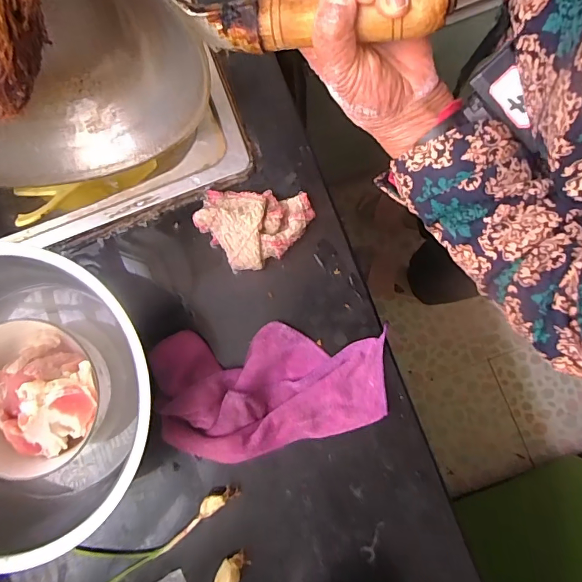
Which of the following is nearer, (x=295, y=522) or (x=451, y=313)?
(x=295, y=522)

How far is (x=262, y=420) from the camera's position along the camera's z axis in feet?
1.344

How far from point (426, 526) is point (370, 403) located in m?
0.124

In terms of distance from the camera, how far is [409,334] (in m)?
1.248

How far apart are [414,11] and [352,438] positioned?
0.356 m

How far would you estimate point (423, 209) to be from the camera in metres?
0.322

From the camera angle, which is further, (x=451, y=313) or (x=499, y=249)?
(x=451, y=313)

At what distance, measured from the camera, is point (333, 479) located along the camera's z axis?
0.433 meters

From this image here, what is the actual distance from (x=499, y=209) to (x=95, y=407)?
36.9 centimetres

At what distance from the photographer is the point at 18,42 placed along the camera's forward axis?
0.237 meters

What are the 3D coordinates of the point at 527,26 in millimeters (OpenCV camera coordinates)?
(139, -156, 257)

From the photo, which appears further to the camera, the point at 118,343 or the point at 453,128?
the point at 118,343

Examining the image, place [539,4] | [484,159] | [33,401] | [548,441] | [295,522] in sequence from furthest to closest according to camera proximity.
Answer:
[548,441] → [295,522] → [33,401] → [484,159] → [539,4]

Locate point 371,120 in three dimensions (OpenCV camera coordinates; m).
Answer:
(0.056, -0.119, 0.301)

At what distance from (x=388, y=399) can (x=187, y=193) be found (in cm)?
29.3

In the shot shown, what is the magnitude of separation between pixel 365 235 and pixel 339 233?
0.865m

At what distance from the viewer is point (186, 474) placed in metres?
0.439

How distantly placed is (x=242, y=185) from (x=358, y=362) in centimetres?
21.9

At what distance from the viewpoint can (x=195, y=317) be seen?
0.451 m

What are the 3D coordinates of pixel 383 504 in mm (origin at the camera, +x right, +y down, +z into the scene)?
(90, 209, 426)

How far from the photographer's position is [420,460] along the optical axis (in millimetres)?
434

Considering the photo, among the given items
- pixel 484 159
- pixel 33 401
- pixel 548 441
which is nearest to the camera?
pixel 484 159

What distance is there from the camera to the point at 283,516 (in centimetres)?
43.0
